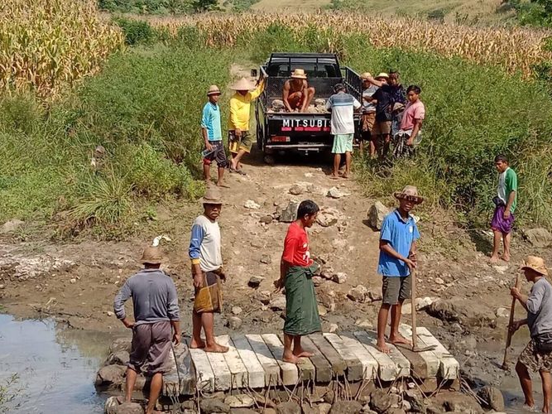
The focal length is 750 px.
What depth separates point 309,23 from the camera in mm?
25257

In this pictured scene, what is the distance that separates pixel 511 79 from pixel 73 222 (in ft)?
26.7

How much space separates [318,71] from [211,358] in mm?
8380

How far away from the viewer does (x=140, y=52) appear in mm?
19702

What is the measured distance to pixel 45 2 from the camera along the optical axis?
21273mm

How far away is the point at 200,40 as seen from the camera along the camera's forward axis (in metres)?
25.9

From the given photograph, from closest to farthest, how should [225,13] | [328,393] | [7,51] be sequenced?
[328,393] < [7,51] < [225,13]

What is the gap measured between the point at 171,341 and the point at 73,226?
15.4 ft

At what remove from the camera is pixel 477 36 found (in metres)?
22.4

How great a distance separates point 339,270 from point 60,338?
3848 millimetres

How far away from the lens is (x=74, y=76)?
16.7 m

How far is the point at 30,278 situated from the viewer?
10.1 metres

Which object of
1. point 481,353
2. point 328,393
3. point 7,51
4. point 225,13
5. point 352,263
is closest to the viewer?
point 328,393

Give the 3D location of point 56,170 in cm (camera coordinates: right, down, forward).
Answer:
(-380, -62, 1309)

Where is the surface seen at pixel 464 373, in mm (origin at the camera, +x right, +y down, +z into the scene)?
(2024, 1780, 8062)

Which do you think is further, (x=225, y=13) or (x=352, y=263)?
(x=225, y=13)

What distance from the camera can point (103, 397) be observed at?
738 centimetres

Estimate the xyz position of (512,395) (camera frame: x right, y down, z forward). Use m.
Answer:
(2.42, 1.93, 7.68)

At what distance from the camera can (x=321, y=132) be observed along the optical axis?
12775 mm

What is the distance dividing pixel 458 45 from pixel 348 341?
51.6 feet

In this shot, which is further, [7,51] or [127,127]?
[7,51]

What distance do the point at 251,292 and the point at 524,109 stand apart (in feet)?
18.9

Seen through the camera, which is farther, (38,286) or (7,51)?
(7,51)
